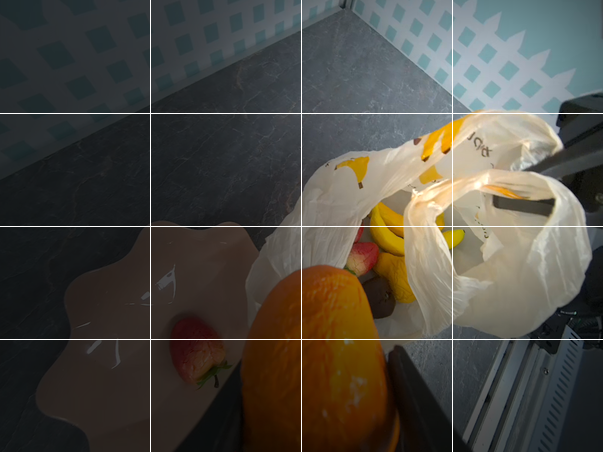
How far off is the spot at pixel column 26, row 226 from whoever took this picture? 0.382 metres
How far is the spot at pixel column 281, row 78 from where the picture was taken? 0.540 metres
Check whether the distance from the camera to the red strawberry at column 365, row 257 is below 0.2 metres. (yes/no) no
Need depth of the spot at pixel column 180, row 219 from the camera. 0.408 metres
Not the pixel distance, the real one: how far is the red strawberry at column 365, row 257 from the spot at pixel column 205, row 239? 0.225 metres
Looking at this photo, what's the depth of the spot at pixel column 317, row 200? 0.257 metres
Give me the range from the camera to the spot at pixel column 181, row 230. 0.344 metres
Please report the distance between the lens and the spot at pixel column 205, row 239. 0.358 metres
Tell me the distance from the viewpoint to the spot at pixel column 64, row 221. 0.389 metres
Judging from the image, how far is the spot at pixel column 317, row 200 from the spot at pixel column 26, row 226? 0.408 metres
